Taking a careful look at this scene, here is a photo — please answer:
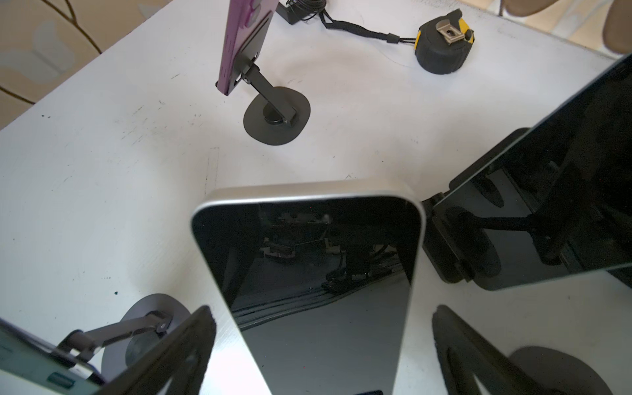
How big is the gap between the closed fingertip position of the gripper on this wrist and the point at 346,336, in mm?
13

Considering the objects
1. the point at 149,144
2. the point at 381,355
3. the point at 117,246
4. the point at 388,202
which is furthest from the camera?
the point at 149,144

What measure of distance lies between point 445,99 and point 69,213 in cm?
46.8

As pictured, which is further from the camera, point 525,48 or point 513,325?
point 525,48

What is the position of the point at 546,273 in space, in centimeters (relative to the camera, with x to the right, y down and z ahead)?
(13.3, 4.6, 13.2)

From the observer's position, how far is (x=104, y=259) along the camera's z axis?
23.8 cm

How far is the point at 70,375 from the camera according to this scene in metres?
0.114

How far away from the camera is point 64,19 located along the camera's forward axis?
0.357 m

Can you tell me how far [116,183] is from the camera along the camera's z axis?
27.0 cm

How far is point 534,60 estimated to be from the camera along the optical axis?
0.924 feet

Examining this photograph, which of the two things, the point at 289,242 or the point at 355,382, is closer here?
the point at 289,242

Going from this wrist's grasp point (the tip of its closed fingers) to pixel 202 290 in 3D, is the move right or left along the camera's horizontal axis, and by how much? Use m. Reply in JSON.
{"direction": "left", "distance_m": 0.119}

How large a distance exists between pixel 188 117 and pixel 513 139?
1.127 feet

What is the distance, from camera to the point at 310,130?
0.272 m

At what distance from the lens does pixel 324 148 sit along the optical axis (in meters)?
0.262

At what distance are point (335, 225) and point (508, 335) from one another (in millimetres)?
220

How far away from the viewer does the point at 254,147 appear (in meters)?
0.271

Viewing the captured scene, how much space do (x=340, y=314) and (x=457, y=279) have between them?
15.8cm

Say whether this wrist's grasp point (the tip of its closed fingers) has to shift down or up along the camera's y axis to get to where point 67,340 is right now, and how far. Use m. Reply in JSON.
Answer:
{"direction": "down", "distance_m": 0.038}

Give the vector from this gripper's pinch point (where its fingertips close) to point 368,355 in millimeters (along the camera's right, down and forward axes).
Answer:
(22, 21, 9)

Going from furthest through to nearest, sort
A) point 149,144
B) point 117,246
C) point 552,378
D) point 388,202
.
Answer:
point 149,144
point 117,246
point 552,378
point 388,202

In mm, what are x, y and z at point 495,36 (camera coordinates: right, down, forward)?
(233, -197, 300)

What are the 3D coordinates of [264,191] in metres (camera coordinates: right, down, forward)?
(-0.017, 0.000, 0.063)

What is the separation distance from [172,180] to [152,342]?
156 millimetres

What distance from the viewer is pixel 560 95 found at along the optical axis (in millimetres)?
261

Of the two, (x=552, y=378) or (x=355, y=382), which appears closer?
(x=355, y=382)

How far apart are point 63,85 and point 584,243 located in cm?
60.3
